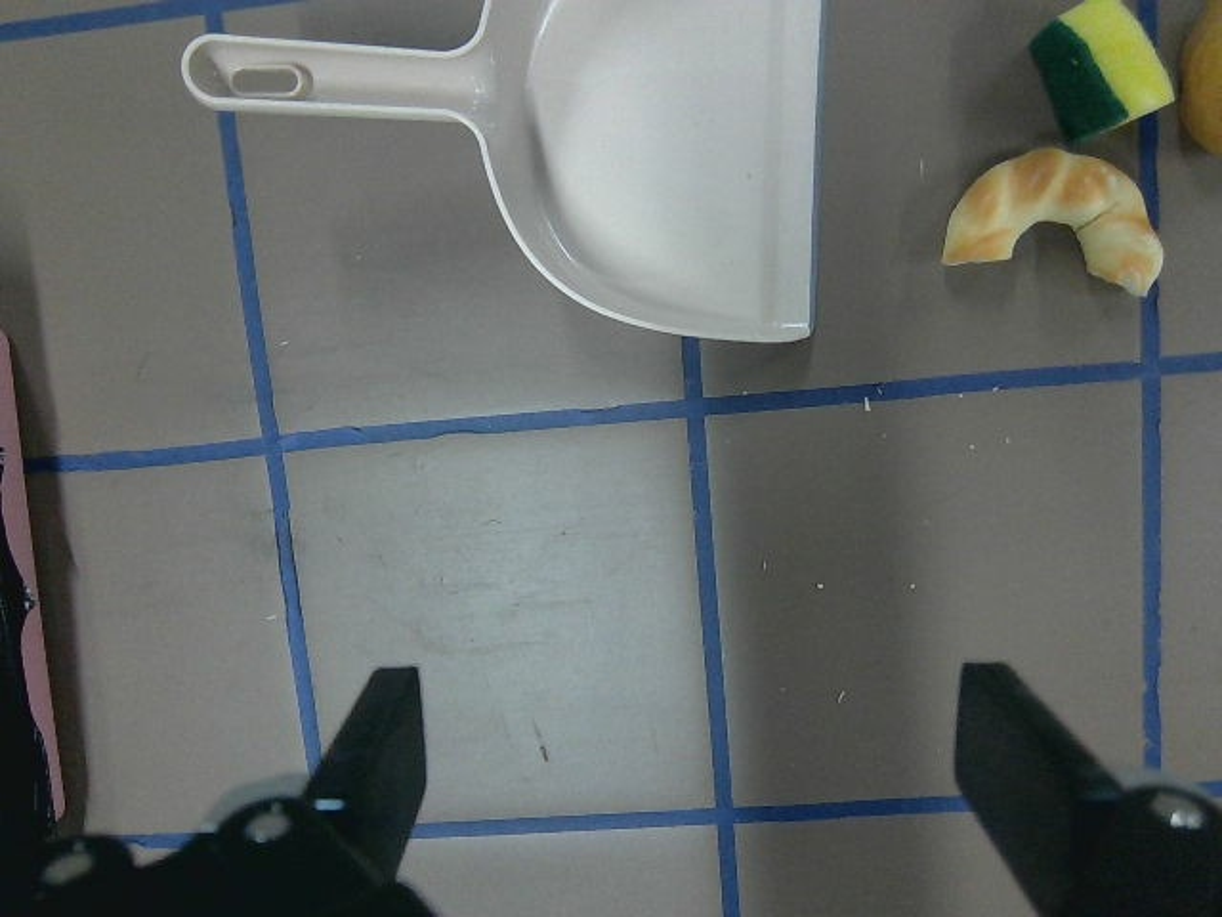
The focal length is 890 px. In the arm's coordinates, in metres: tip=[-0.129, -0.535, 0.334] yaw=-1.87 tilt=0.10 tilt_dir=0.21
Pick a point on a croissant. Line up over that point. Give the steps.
Croissant: pixel (1041, 186)
Spot straight below the gripper: (691, 453)
Error right in the picture: about 0.169 m
Error up in the picture: about 0.133 m
Picture right, in the arm's axes = (cos(yaw), sin(yaw)) = (cos(-1.87), sin(-1.87)) = (-0.295, -0.956)
Picture up, in the arm's axes = (-sin(yaw), cos(yaw)) = (0.956, -0.295)
Move = error right * picture right + error up * picture up = 0.169 * (-0.295, -0.956) + 0.133 * (0.956, -0.295) = (0.077, -0.201) m
Goal = tip + move = (-0.129, -0.535) + (0.077, -0.201) = (-0.052, -0.736) m
Distance to move = sqrt(0.077^2 + (-0.201)^2) = 0.215 m
Lined up to begin with (within 0.02 m)? 0.215 >= 0.02, so no
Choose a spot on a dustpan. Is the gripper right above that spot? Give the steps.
Dustpan: pixel (642, 128)
Spot straight below the gripper: (691, 453)
Error right in the picture: about -0.025 m
Error up in the picture: about 0.170 m
Picture right, in the arm's axes = (cos(yaw), sin(yaw)) = (cos(-1.87), sin(-1.87)) = (-0.295, -0.956)
Picture up, in the arm's axes = (-sin(yaw), cos(yaw)) = (0.956, -0.295)
Move = error right * picture right + error up * picture up = -0.025 * (-0.295, -0.956) + 0.170 * (0.956, -0.295) = (0.170, -0.026) m
Goal = tip + move = (-0.129, -0.535) + (0.170, -0.026) = (0.041, -0.561) m
Distance to move = sqrt(0.170^2 + (-0.026)^2) = 0.172 m
Lined up (within 0.02 m)? 0.172 >= 0.02, so no
